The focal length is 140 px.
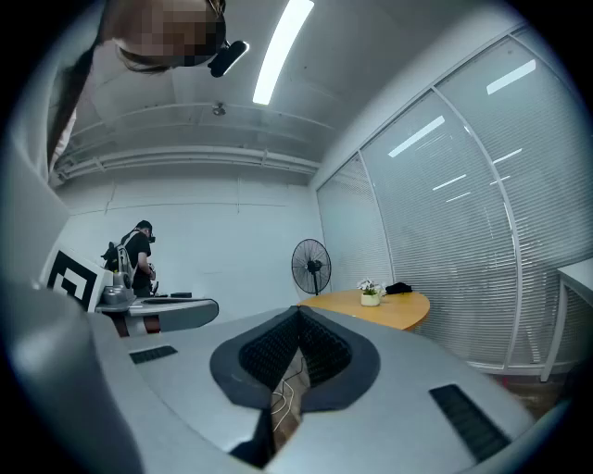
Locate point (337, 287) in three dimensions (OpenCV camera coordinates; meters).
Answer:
(0.603, 0.800, 2.017)

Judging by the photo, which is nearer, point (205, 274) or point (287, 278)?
point (205, 274)

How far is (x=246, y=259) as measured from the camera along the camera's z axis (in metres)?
2.009

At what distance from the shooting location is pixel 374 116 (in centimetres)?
128.3

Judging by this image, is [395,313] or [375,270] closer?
[395,313]

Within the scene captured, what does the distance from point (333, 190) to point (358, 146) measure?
751 mm

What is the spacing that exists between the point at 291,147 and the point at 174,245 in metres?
2.809

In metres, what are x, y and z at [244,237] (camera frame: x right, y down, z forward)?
(-0.844, 0.034, 2.091)

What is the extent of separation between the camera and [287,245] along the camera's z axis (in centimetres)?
232.3

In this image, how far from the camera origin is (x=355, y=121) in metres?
1.580

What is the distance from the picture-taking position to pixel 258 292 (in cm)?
194.4

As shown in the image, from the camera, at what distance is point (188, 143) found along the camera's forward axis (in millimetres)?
1921

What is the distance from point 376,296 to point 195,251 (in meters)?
2.229

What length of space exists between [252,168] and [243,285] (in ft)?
7.019

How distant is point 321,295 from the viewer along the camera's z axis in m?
1.350

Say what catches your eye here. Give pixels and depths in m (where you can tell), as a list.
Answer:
- small flower pot (371, 293): 0.841 m
- person (140, 255)
- standing fan (312, 264): 2.011 m

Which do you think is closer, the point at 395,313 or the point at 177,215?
the point at 395,313

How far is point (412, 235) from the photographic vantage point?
3.508 ft
